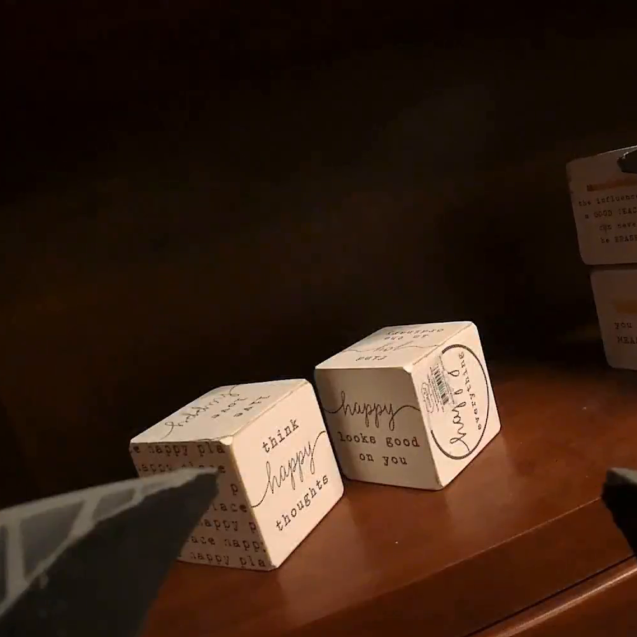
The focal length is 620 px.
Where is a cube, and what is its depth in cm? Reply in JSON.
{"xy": [263, 434], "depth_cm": 31.6}
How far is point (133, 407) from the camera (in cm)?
50.8
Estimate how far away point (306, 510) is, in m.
0.336
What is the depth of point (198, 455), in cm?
30.4
